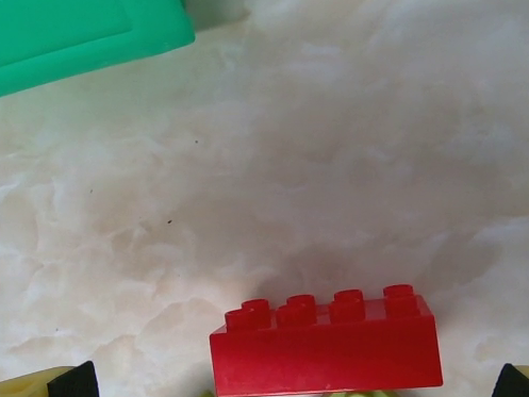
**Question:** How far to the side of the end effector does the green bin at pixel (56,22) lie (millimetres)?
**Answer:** left 70

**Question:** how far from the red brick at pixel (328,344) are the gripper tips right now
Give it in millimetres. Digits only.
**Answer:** 25

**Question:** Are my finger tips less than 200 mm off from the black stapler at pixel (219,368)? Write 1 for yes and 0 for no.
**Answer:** not in frame

